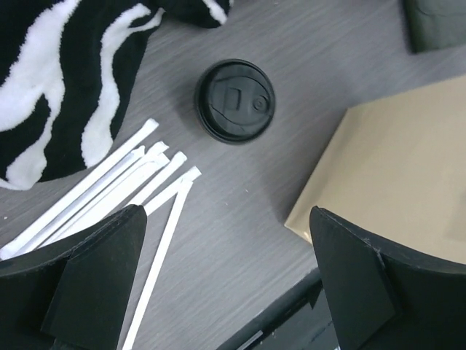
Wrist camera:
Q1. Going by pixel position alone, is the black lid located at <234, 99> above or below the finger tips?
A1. above

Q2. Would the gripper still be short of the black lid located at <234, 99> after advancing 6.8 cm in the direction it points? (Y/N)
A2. Y

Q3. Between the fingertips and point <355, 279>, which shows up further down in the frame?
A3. point <355, 279>

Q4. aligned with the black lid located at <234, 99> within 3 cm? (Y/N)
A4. N

